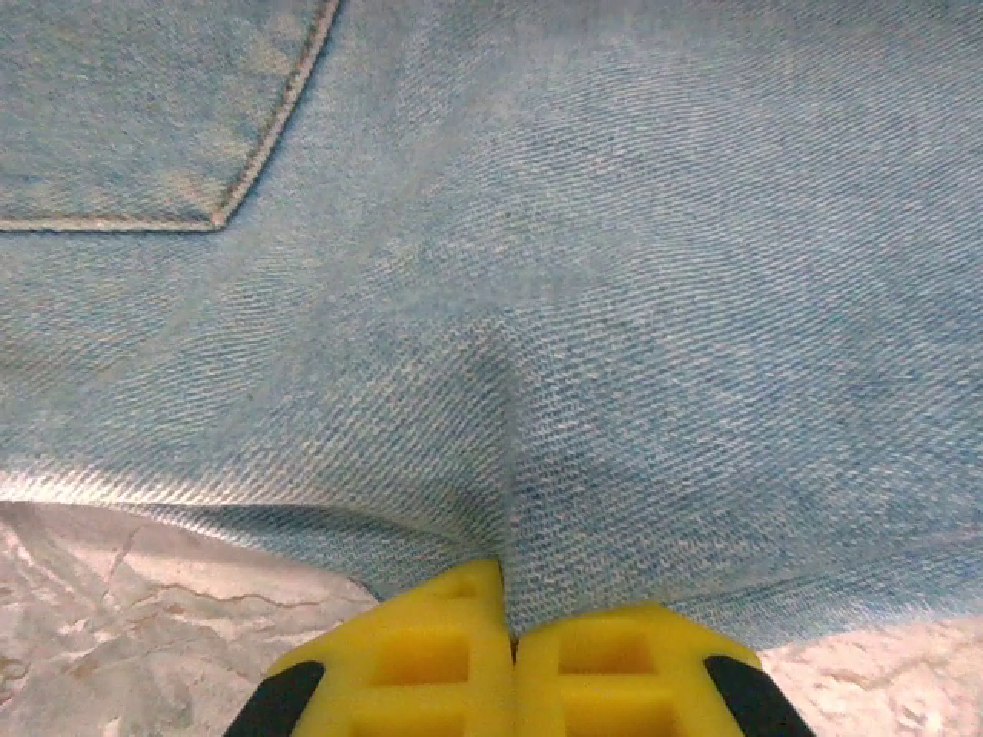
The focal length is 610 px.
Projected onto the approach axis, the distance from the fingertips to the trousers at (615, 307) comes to 16mm.
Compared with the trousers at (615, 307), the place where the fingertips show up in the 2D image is lower.
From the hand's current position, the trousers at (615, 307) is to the right.
